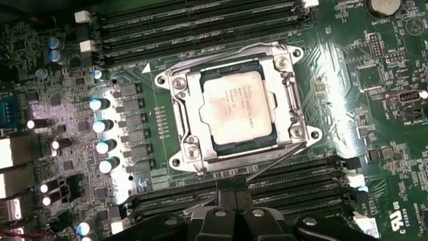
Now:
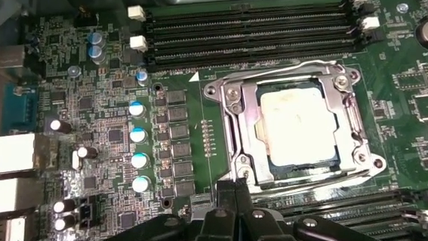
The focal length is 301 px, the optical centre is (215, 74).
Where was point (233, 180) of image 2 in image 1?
[184, 157]
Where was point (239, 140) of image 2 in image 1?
[187, 123]
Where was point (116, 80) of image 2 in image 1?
[78, 78]
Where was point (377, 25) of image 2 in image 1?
[316, 3]
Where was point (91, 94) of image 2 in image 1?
[59, 92]
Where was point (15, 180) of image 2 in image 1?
[2, 175]
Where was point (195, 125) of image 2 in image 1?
[150, 112]
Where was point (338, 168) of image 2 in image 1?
[275, 143]
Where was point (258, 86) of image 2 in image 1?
[202, 73]
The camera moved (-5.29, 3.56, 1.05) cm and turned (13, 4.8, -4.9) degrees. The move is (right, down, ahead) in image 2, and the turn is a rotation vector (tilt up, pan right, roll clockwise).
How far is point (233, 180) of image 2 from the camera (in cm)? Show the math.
Match in image 1: (184, 157)
Lens distortion: small
Corrected for the turn = (184, 157) rotated by (-13, -4.8, 4.9) degrees = (143, 234)
Parallax in x = 143 - 233 = -90 px
Pixels from centre = 143 - 215 = -72 px
Depth = (focal length * move right - pixels from centre * move ahead) / parallax = (301 * (-5.29) - (-72) * 1.05) / (-90) = (-1592.29 - (-75.6)) / (-90) = -1516.69 / (-90) = 16.9 cm
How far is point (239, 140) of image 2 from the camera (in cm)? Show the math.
Match in image 1: (187, 123)
Lens distortion: small
Corrected for the turn = (187, 123) rotated by (-13, -4.8, 4.9) degrees = (151, 194)
Parallax in x = 151 - 239 = -88 px
Pixels from centre = 151 - 215 = -64 px
Depth = (focal length * move right - pixels from centre * move ahead) / parallax = (301 * (-5.29) - (-64) * 1.05) / (-88) = (-1592.29 - (-67.2)) / (-88) = -1525.09 / (-88) = 17.3 cm
